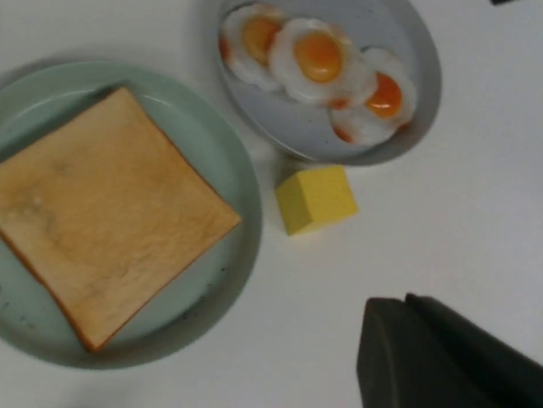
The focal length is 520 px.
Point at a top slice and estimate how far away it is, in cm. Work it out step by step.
Location: (104, 211)
Opposite edges: (38, 141), (165, 285)
Apparent size = √((165 - 38)² + (285 - 141)²) = 192 px
True size ≈ 11.2 cm
Distance = focal length · true size / apparent size = 520 · 11.2 / 192 = 30.3 cm
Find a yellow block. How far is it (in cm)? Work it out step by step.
Location: (315, 195)
Opposite edges: (280, 209), (348, 186)
Apparent size = √((348 - 280)² + (209 - 186)²) = 72 px
True size ≈ 4.6 cm
Distance = focal length · true size / apparent size = 520 · 4.6 / 72 = 33.2 cm
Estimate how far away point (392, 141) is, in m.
0.39
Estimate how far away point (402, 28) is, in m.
0.43
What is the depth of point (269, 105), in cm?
37.6
